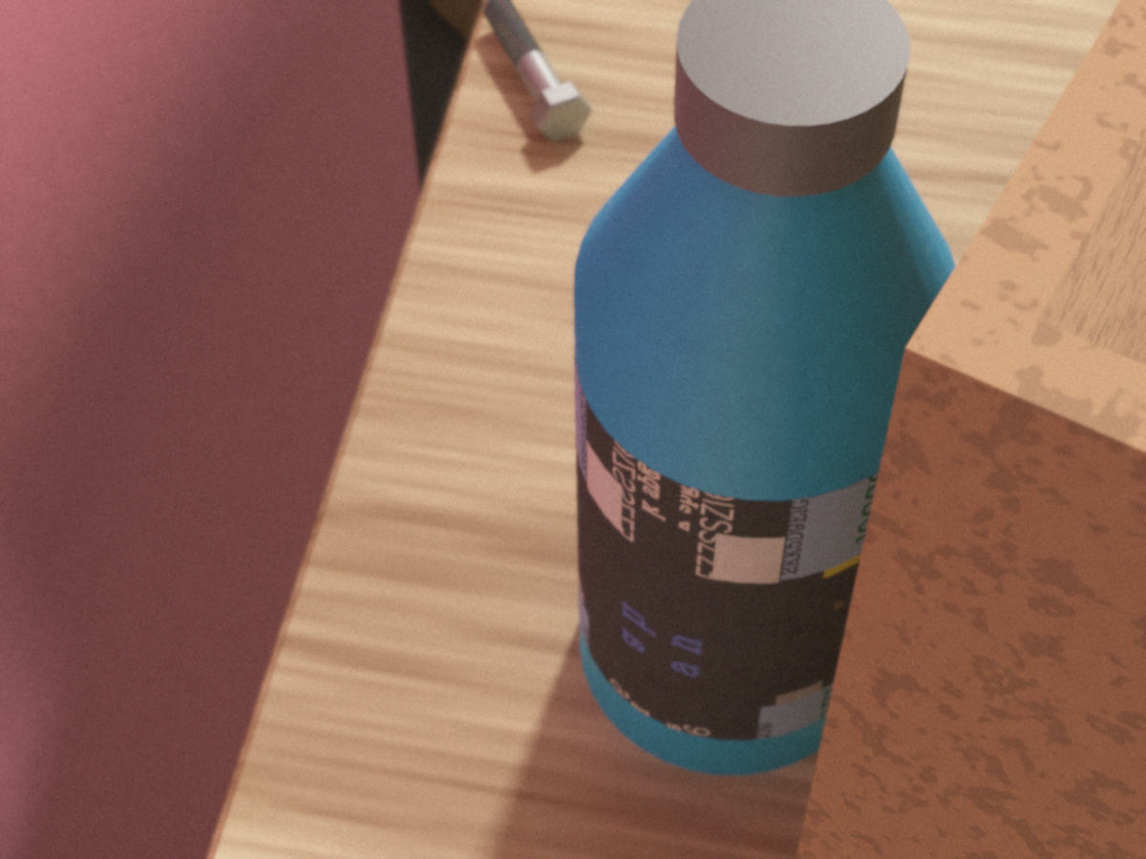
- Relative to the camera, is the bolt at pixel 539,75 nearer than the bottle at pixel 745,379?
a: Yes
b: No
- b
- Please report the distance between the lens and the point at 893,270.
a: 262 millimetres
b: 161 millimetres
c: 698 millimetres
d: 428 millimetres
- a
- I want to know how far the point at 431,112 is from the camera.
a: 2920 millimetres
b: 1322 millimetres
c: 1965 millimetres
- b
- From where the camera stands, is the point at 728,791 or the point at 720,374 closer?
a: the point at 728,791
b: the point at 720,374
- b
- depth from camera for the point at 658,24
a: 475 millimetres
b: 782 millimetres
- a
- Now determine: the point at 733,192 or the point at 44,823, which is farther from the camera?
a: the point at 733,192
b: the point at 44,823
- b
